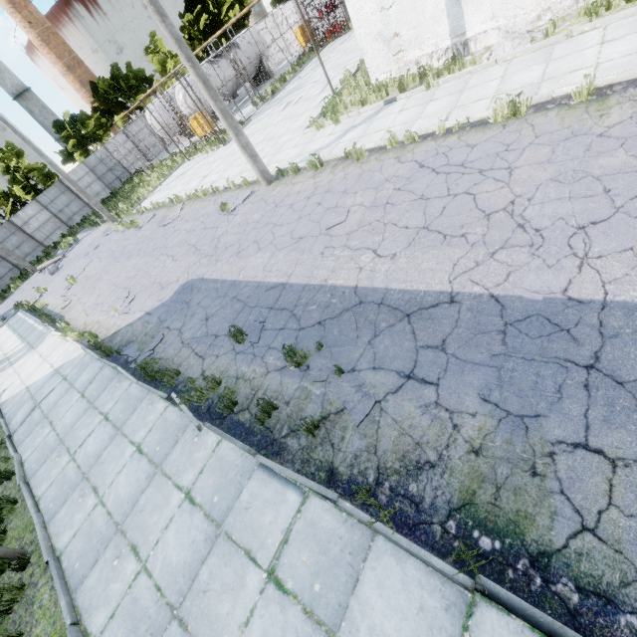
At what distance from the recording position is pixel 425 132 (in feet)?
28.3

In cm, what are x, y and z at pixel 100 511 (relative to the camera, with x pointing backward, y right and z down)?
(-574, -394, 347)

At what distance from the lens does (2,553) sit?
18.6 ft

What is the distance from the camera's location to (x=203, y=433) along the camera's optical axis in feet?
18.7

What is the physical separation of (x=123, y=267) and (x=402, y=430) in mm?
15305

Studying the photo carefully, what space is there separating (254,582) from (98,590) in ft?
9.32

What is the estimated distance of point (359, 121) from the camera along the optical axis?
11711 millimetres

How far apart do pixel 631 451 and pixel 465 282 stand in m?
2.79

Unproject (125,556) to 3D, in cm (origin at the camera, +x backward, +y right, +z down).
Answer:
(-486, -294, 364)

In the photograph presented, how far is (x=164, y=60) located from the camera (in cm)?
3847

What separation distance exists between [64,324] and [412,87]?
16379 mm

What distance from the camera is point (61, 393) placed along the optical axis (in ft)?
31.5

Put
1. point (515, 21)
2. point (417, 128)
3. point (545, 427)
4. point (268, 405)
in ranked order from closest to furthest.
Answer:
point (545, 427), point (268, 405), point (417, 128), point (515, 21)

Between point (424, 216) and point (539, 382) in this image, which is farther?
point (424, 216)

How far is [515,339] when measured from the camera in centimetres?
406

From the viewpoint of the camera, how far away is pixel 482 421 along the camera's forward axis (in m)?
3.67

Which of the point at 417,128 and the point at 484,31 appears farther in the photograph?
the point at 484,31

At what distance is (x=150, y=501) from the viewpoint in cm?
531

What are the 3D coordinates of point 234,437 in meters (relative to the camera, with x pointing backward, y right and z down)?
(-5.29, -1.40, 1.98)

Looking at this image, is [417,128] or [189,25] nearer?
[417,128]

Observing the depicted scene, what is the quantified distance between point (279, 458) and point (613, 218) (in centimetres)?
582

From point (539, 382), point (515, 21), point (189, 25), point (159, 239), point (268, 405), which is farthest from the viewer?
point (189, 25)

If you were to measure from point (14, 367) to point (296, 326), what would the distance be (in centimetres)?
1437
